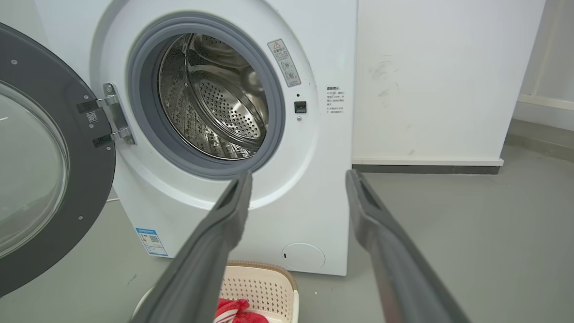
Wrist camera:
What depth would a depth sensor at the camera report for the door near (49, 185)? Give it in mm. 444 mm.
the spot at pixel (115, 113) or the white wall near (446, 74) nearer to camera The spot at pixel (115, 113).
Say the depth of the spot at pixel (279, 290). Give it in mm. 555 mm.
How far does the spot at pixel (93, 252) lie from the point of view of this shot? Give it in mm. 853 mm.
What's the camera's distance to the spot at pixel (133, 28)? Give it in mm. 456 mm.
I need to know which of the spot at pixel (43, 222) and the spot at pixel (355, 130) is farther from the camera. The spot at pixel (355, 130).
How far does the camera sit from the spot at pixel (159, 20)? Give it in mm. 445 mm.
What distance is there between the spot at pixel (133, 28) and the spot at pixel (93, 252)? Give it in mm. 806 mm.
